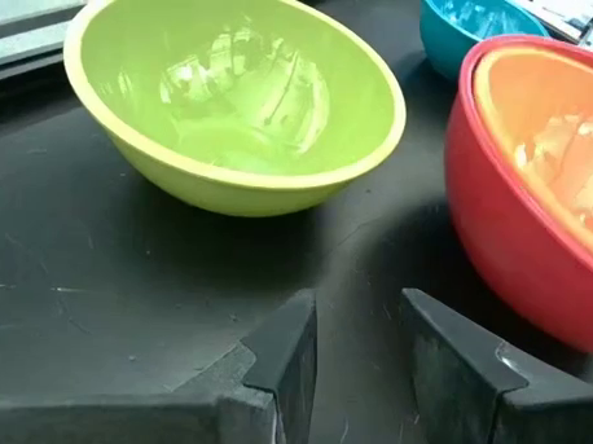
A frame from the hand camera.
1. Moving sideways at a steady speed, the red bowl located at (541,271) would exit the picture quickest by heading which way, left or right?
Right
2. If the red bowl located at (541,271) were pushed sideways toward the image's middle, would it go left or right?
Left
